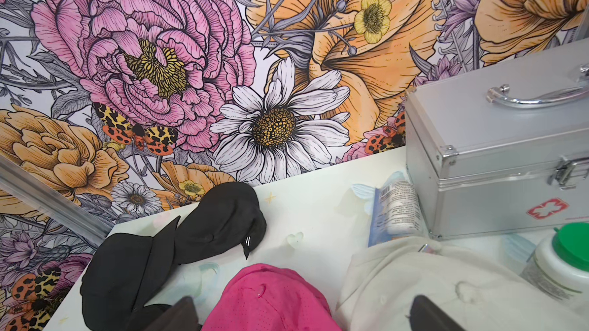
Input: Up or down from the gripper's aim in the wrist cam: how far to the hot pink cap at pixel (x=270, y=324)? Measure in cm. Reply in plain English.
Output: In the end effector frame, the vertical misalignment between the approach axis and the hot pink cap at pixel (x=270, y=324) is 16.1 centimeters down.
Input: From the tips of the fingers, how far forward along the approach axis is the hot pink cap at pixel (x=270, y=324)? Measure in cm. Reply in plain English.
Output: The remaining forward travel before the fingers are even with the hot pink cap at pixel (x=270, y=324) is 9.1 centimeters.
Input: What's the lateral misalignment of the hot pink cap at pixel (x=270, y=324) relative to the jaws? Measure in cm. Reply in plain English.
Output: Centering the tool tip on the hot pink cap at pixel (x=270, y=324) calls for a sideways translation of 3.8 centimeters to the left.
